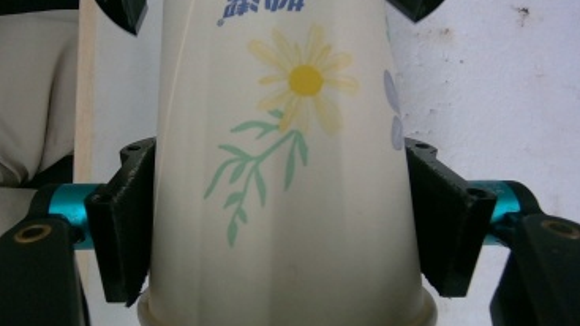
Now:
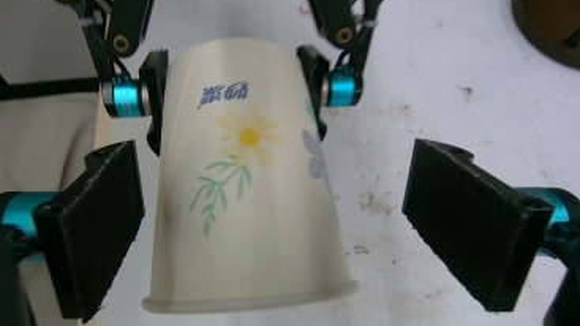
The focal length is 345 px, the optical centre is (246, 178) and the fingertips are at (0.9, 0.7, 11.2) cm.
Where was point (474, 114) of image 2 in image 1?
[528, 41]
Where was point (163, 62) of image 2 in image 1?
out of view
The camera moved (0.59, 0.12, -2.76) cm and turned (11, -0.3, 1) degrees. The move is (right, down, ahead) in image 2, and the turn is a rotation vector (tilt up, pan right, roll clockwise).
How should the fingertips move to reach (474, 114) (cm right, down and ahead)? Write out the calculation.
Same point in image 1: (528, 41)
Lens distortion: small
With the camera's turn undone = (528, 41) rotated by (-11, 0.3, -1) degrees = (513, 108)
Shift in x = 513 - 474 = 39 px
Pixels from centre = 513 - 246 = 267 px
Depth = (focal length * move right - pixels from centre * move ahead) / shift = (345 * 0.59 - 267 * (-2.76)) / 39 = (203.55 - (-736.92)) / 39 = 940.47 / 39 = 24.1 cm
Right of the camera: about 16.2 cm
Down from the camera: about -4.5 cm
From the fingertips = (right, down, depth) - fingertips = (16.2, -4.5, 24.1) - (0.9, 0.7, 11.2) = (15.3, -5.2, 12.9) cm
If I closed now, would that point be between the fingertips? no
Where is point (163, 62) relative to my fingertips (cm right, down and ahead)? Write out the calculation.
Same point in image 1: out of view, so can't triangulate
Depth: about 14.5 cm
Right of the camera = (x - centre x) * depth / focal length = (163 - 246) * 14.5 / 345 = -3.5 cm
Down from the camera = (y - centre y) * depth / focal length = (62 - 178) * 14.5 / 345 = -4.9 cm
From the fingertips = (right, down, depth) - fingertips = (-3.5, -4.9, 14.5) - (0.9, 0.7, 11.2) = (-4.4, -5.6, 3.3) cm
If I closed now, would that point be between the fingertips? no
